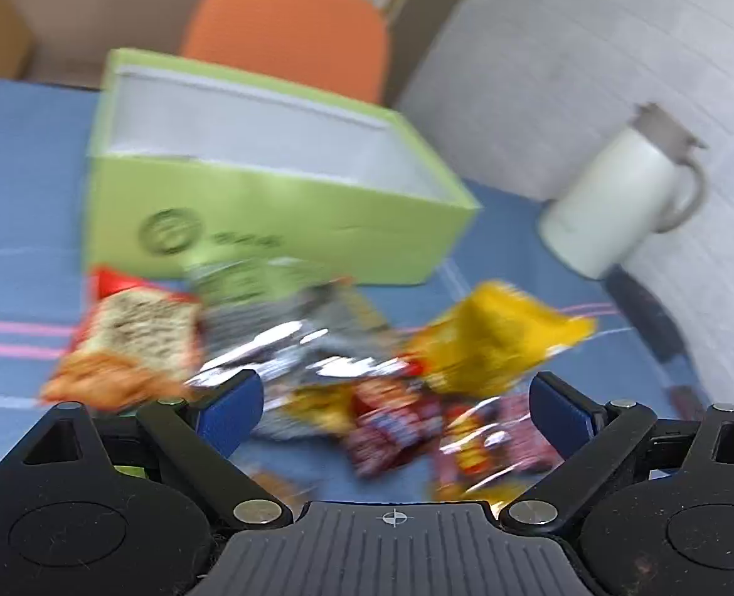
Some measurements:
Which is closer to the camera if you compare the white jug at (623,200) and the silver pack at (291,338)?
The silver pack.

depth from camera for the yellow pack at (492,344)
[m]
About 0.264 metres from the camera.

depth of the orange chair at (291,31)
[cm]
66.3 centimetres or so.

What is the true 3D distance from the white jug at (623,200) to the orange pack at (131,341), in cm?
59.5 centimetres

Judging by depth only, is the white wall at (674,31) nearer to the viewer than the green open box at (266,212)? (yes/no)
no

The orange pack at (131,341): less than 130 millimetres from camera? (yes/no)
no

